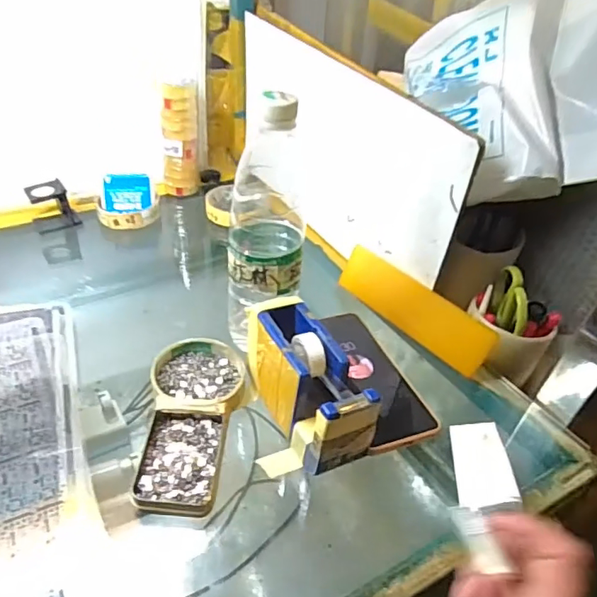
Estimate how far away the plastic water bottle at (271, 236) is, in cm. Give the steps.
Edge pixels: (263, 90), (247, 334)
Physical span ~ 20.9 cm
Apparent span = sqrt((263 - 247)**2 + (334 - 90)**2) = 245 px
Focal length ~ 500 px
Distance from the camera = focal length * physical span / apparent span = 500 * 20.9 / 245 = 42.7 cm
